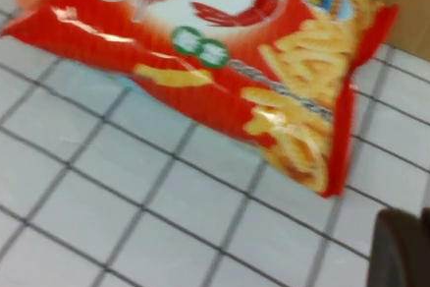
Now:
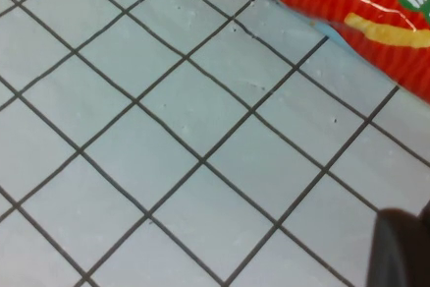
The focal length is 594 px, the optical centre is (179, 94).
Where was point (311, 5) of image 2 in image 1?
[104, 61]
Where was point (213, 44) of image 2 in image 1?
[22, 110]
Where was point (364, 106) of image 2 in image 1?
[169, 144]
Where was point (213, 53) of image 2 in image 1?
[23, 118]
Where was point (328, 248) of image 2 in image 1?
[153, 277]
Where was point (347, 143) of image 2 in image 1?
[157, 179]
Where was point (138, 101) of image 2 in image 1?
out of view
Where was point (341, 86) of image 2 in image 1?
[145, 129]
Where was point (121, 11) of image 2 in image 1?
out of view
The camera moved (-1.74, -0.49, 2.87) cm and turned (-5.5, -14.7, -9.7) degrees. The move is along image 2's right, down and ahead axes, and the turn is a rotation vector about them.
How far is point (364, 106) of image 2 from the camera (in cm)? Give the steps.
In image 1: (169, 144)
Lens distortion: small
Corrected for the turn = (169, 144) rotated by (5.5, 14.7, 9.7) degrees = (320, 98)
Parallax in x = 320 − 364 = -44 px
Pixels from centre = 320 − 179 = 141 px
Depth = (focal length × move right − pixels from centre × move ahead) ÷ parallax = (594 × (-1.74) − 141 × 2.87) ÷ (-44) = (-1033.56 − 404.67) ÷ (-44) = -1438.23 ÷ (-44) = 32.7 cm
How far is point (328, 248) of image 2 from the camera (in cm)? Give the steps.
In image 1: (153, 277)
Lens distortion: small
Corrected for the turn = (153, 277) rotated by (5.5, 14.7, 9.7) degrees = (280, 224)
Parallax in x = 280 − 328 = -48 px
Pixels from centre = 280 − 179 = 101 px
Depth = (focal length × move right − pixels from centre × move ahead) ÷ parallax = (594 × (-1.74) − 101 × 2.87) ÷ (-48) = (-1033.56 − 289.87) ÷ (-48) = -1323.43 ÷ (-48) = 27.6 cm
